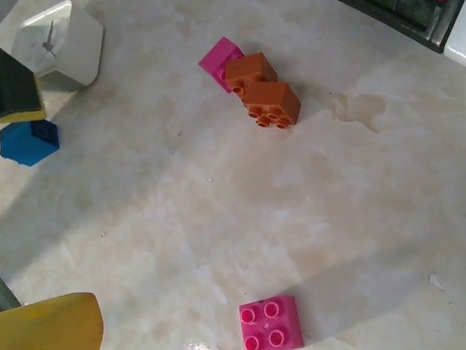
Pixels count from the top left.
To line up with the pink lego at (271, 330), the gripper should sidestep left.
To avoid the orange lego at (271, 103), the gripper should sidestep right.
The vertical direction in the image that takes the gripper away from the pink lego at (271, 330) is up.
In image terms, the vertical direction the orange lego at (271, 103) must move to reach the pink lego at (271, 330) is down.
